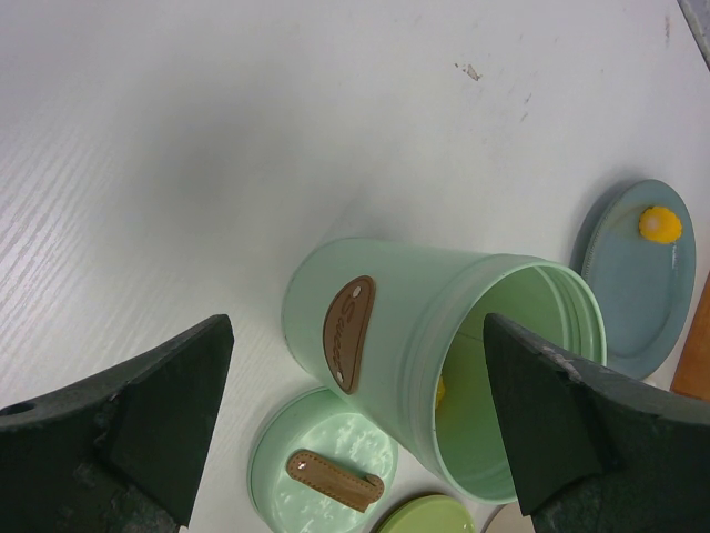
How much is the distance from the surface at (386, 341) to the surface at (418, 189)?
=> The real-world distance between the surface at (386, 341) and the surface at (418, 189) is approximately 172 mm.
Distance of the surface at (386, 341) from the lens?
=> The distance from the camera to the surface at (386, 341) comes out to 183 mm.
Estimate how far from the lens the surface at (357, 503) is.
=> The surface at (357, 503) is at a depth of 284 mm.
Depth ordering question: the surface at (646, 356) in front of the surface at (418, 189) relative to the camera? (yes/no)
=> No.
